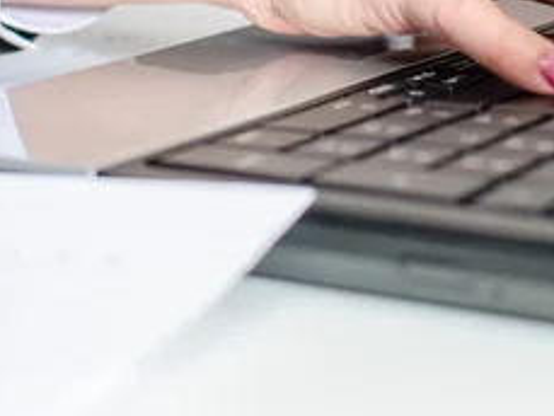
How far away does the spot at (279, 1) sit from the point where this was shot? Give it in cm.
Somewhere near 76.0 centimetres.
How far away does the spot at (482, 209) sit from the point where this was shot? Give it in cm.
Somewhere near 58.0 centimetres.
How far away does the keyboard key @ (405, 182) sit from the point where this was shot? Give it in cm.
Somewhere near 59.9 centimetres.
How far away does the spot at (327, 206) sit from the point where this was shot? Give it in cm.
Somewhere near 59.3 centimetres.
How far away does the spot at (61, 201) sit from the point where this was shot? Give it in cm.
Somewhere near 61.4 centimetres.
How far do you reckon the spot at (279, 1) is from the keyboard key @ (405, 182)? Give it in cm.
Best guess: 16.9 centimetres.
